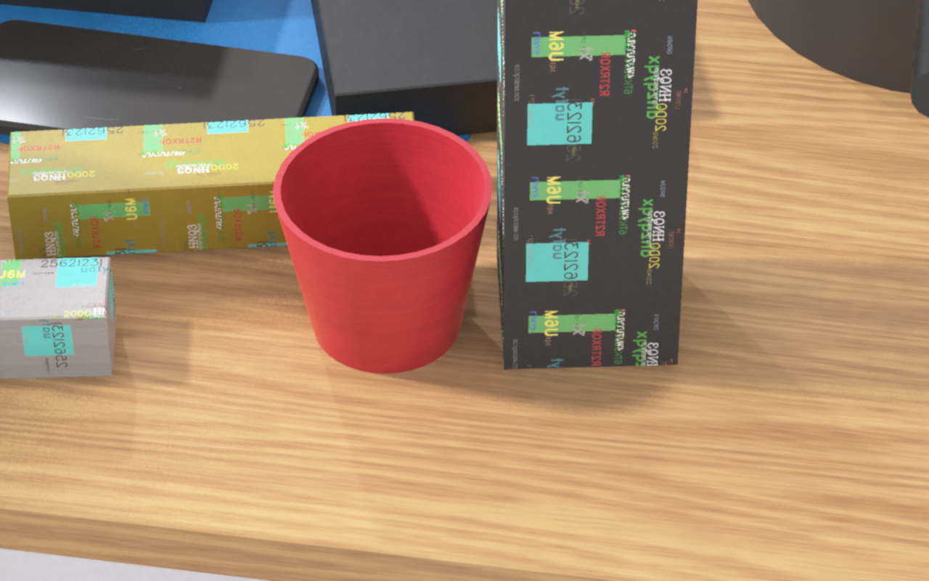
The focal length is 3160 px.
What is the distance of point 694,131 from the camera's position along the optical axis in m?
1.455

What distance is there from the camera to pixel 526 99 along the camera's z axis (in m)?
1.239

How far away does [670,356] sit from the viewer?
4.384 ft

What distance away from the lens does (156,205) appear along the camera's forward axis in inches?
54.10

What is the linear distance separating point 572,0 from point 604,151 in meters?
0.077

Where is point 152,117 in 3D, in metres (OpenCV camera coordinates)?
(-0.143, -0.079, 1.450)

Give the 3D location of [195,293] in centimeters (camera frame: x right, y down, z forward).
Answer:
(-11.7, 0.1, 137.6)

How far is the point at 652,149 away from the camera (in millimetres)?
1259

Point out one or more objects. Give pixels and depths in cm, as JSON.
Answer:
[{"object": "cup", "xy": [384, 213], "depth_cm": 136.5}]

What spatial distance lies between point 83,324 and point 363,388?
12.1 centimetres

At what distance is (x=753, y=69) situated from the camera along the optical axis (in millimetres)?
1489

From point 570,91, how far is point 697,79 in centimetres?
25.6

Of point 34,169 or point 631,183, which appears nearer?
point 631,183

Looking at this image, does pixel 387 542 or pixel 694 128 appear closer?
pixel 387 542

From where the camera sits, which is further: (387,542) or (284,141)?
(284,141)

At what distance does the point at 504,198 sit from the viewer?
4.179 feet

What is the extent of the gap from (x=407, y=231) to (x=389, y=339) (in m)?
0.068

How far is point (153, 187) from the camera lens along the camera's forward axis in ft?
4.489
